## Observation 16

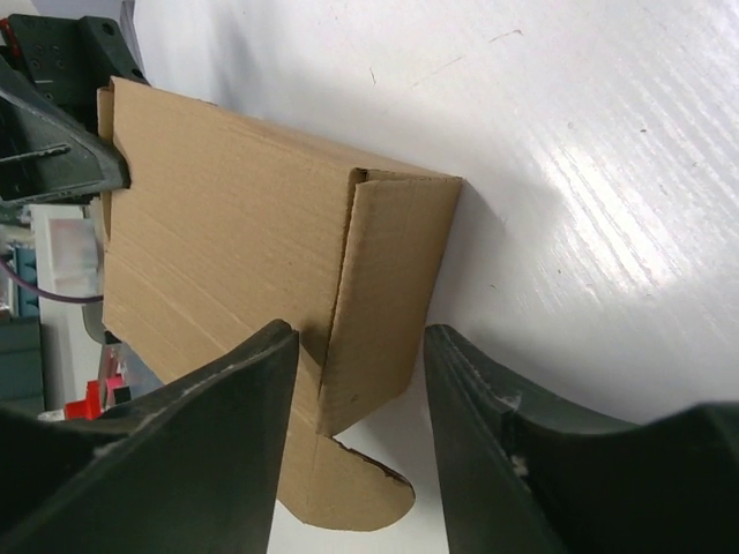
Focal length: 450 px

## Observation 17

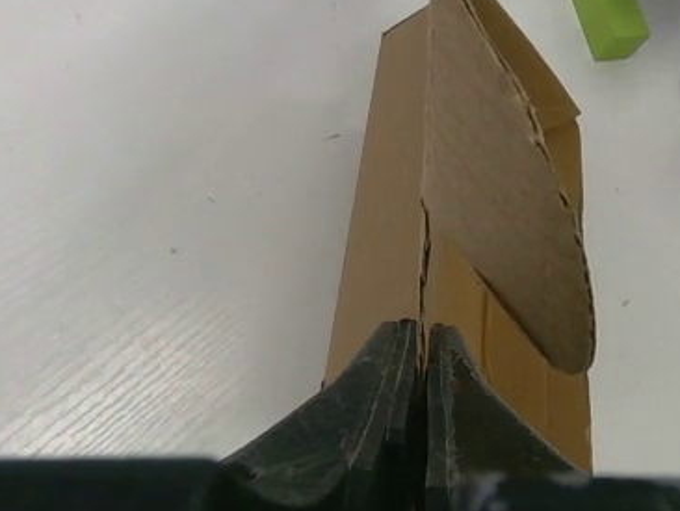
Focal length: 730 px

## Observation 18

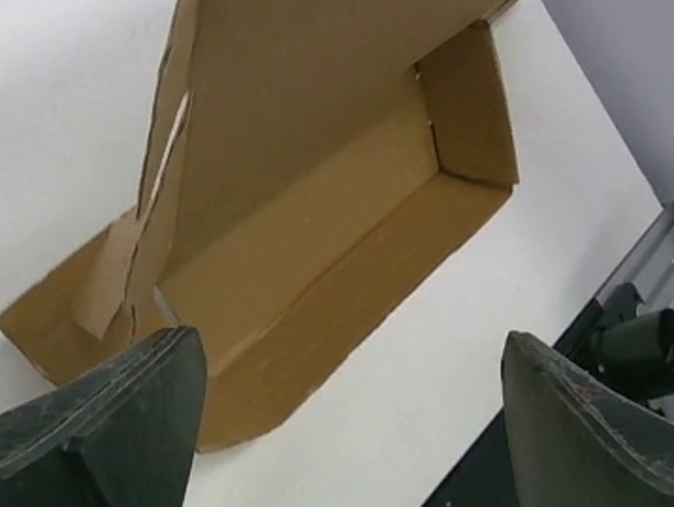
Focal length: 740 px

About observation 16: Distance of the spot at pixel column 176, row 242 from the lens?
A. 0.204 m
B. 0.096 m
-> A
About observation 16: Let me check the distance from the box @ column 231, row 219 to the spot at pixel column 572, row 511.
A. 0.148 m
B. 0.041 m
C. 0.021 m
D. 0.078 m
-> A
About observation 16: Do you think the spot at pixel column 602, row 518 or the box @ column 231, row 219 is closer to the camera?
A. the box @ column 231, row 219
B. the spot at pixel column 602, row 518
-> B
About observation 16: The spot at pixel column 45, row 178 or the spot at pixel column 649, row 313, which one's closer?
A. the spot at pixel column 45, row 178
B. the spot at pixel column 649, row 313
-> B
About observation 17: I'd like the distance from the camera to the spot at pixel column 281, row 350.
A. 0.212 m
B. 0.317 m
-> B
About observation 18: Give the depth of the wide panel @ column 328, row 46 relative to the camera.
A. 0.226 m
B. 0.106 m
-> A
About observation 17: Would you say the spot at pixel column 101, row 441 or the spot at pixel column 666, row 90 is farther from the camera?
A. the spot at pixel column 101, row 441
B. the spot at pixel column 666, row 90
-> B
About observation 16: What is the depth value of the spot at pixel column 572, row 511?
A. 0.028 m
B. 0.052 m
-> B
